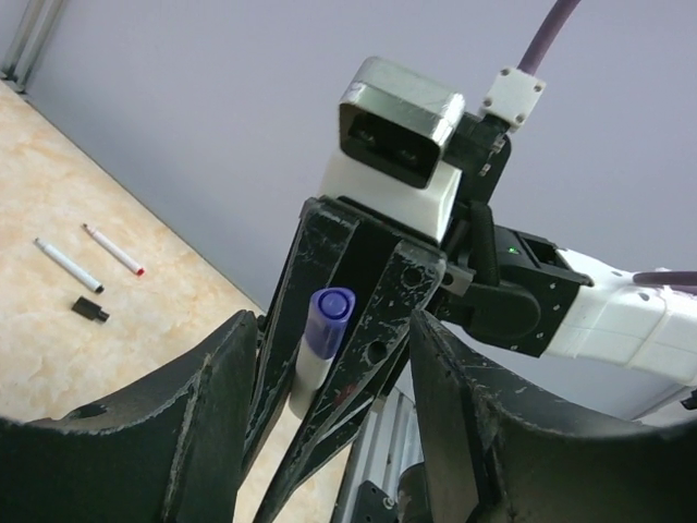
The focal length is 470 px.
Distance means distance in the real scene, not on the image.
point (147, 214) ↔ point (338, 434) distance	53.0 cm
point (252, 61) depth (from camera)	63.3 cm
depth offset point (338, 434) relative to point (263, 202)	-48.6 cm
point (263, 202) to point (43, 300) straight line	33.2 cm
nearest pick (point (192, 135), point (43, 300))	Point (43, 300)
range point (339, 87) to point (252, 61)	12.6 cm
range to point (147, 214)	63.9 cm
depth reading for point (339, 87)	62.2 cm
